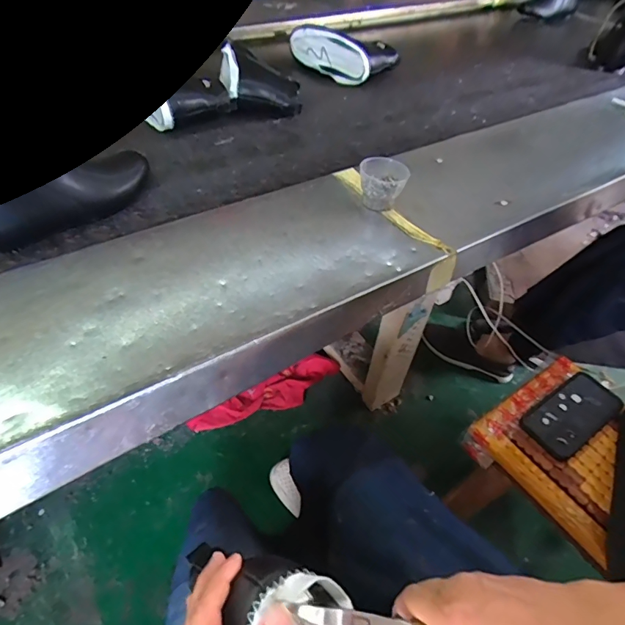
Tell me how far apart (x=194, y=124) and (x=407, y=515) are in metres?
0.731

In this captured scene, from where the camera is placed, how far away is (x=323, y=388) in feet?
3.858

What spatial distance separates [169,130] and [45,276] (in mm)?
418

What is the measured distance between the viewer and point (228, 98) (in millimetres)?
770

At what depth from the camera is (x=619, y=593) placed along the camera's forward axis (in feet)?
0.913

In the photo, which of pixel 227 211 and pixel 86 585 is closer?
pixel 227 211

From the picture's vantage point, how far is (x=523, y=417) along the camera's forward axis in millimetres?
641

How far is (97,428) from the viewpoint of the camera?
365mm

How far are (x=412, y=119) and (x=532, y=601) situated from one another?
81.4cm

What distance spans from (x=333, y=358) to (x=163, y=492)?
0.533 metres

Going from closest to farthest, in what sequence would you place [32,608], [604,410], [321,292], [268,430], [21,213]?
[321,292], [21,213], [604,410], [32,608], [268,430]

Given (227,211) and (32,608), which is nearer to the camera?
(227,211)

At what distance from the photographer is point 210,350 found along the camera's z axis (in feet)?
1.356

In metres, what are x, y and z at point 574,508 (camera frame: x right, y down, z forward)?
(0.346, 0.260, 0.566)

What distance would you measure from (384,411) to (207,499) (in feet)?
2.345

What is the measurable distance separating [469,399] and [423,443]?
0.636ft

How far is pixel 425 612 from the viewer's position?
296mm

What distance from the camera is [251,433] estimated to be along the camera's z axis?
3.680 ft

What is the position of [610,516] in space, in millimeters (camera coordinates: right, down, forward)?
(375, 257, 538)

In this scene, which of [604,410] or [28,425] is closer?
[28,425]

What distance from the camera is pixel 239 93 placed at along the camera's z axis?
788 millimetres

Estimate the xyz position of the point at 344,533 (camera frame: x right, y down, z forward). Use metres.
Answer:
(0.037, 0.258, 0.498)

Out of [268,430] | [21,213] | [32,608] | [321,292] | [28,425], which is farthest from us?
[268,430]
